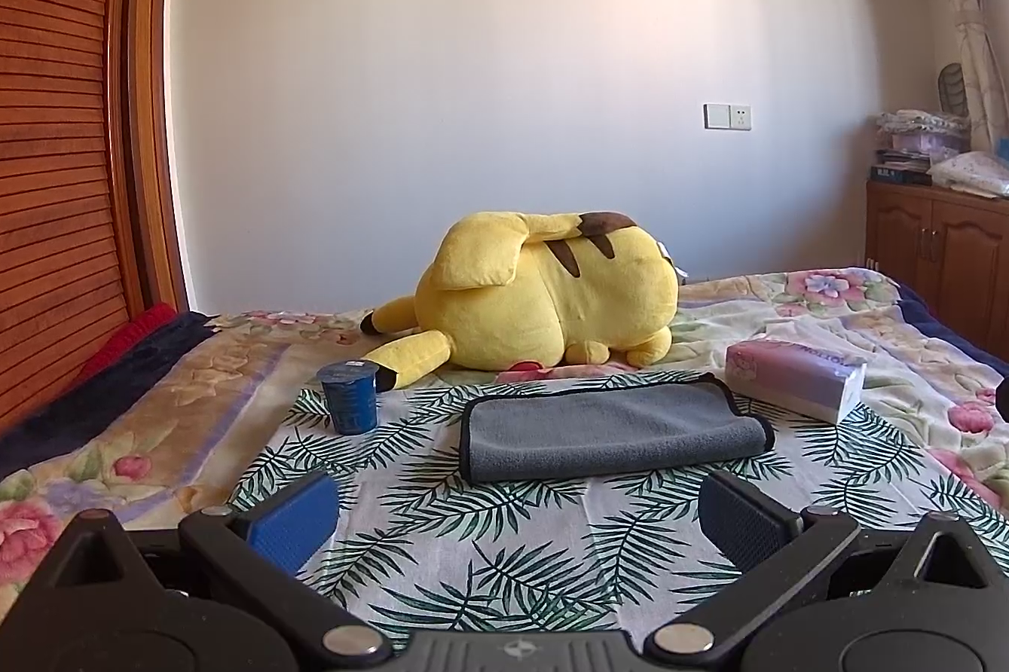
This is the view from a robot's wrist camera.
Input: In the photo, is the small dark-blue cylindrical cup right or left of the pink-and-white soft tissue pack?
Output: Left.
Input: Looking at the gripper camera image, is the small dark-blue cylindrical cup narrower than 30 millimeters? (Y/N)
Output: N.
